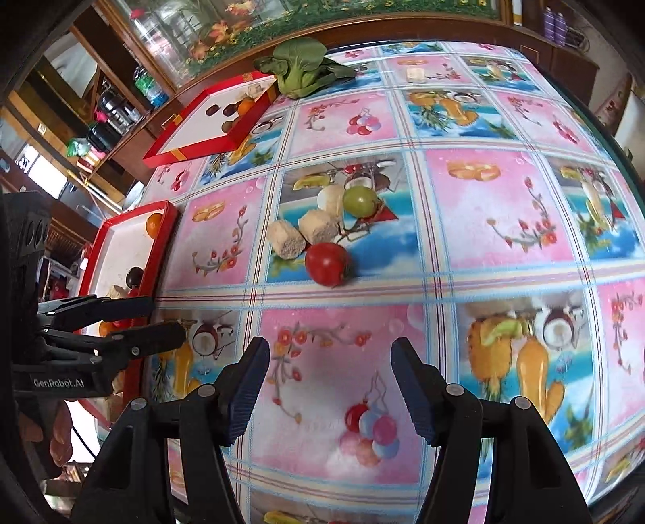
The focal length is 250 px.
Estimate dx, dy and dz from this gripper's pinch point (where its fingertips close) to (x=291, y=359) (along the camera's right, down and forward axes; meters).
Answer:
(-0.028, 0.023, 0.042)

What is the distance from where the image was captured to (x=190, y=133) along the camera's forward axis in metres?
0.377

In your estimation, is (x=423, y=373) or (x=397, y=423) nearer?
(x=423, y=373)

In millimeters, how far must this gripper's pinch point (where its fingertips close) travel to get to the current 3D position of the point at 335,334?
40

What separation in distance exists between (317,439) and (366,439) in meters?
0.034

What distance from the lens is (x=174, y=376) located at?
195 mm

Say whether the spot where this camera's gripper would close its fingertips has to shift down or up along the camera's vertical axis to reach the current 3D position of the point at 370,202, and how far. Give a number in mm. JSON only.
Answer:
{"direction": "up", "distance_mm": 93}

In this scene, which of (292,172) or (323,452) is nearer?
(323,452)

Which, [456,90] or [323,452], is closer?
[323,452]

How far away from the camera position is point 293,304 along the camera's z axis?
7.38 inches

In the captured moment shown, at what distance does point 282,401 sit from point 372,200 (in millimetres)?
163

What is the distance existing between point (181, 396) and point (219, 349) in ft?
0.227

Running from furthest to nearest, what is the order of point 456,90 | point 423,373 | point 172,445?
1. point 456,90
2. point 172,445
3. point 423,373

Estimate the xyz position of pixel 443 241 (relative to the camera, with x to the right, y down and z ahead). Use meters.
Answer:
(0.086, -0.027, 0.171)

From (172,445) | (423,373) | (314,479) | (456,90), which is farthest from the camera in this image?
(456,90)

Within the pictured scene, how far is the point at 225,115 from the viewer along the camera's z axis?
0.345 m

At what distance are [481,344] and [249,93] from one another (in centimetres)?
51.1

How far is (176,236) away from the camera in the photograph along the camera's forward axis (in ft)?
0.884

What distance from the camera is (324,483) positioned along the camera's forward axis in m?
0.126

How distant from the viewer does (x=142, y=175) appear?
3.986 ft

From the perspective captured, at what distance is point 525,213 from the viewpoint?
0.157 m

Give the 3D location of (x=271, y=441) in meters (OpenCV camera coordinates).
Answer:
(-0.042, 0.120, 0.150)

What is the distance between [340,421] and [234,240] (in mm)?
187

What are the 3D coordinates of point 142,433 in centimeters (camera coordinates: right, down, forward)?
(-5.6, 4.7, 4.7)

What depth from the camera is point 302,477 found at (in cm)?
13.2

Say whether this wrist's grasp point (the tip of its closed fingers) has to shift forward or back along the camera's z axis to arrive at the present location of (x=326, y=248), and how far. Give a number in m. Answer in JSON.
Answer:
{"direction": "forward", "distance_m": 0.036}

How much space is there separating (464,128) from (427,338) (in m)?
0.226
